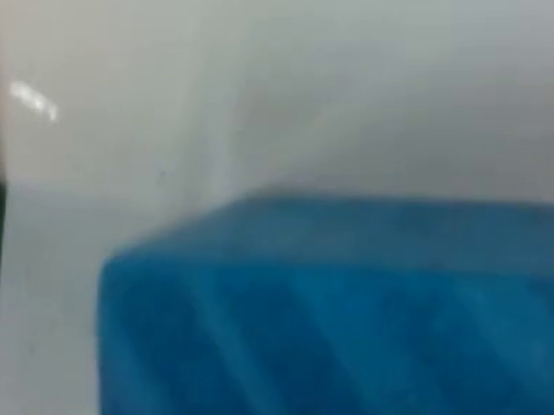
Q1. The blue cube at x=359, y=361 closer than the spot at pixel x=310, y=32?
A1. yes

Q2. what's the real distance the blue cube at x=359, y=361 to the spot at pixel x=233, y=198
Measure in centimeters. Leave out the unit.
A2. 5.2

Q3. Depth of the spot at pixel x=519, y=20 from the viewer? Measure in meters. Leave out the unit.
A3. 0.120

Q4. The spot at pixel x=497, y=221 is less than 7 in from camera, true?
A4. yes

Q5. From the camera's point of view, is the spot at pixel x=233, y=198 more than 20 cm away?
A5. no

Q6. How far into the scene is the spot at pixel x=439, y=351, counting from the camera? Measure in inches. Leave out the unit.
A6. 3.3

